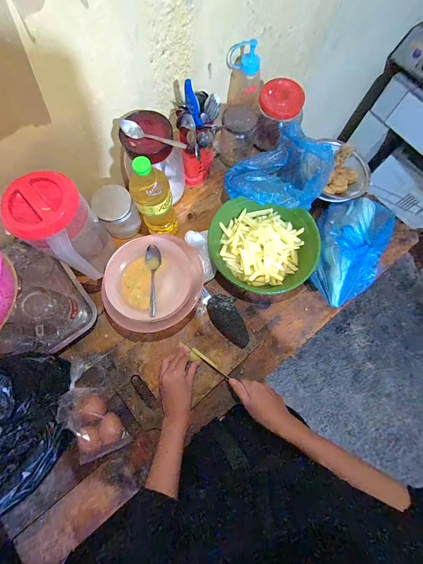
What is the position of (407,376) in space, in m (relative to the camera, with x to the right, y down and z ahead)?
(1.066, 0.511, 1.433)

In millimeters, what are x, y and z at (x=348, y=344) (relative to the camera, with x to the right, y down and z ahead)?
(744, 339, 1418)

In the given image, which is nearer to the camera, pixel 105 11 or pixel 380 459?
pixel 105 11

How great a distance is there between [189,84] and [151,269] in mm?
386

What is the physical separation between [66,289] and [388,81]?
1.52 metres

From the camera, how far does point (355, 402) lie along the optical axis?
1.35m

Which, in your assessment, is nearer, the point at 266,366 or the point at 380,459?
the point at 266,366

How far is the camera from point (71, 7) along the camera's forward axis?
350 millimetres

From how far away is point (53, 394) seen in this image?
0.52 m

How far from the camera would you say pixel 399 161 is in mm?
1390

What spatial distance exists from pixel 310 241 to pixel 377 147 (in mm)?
1129

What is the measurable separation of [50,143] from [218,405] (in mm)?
633

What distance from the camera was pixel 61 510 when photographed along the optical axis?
1.655ft

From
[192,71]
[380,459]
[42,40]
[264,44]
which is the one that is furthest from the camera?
[380,459]

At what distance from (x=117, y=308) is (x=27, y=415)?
0.891ft

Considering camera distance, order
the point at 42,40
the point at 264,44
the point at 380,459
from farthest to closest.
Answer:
the point at 380,459 > the point at 264,44 > the point at 42,40

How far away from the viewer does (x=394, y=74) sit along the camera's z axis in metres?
1.08

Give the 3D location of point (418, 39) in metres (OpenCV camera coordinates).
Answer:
(0.838, -0.985, 1.037)

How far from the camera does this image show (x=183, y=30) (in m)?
0.47

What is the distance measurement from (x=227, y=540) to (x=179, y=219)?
66.5cm

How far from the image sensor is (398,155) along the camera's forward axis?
136.7cm

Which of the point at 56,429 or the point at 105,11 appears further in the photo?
the point at 56,429

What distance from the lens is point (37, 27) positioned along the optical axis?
1.130 feet
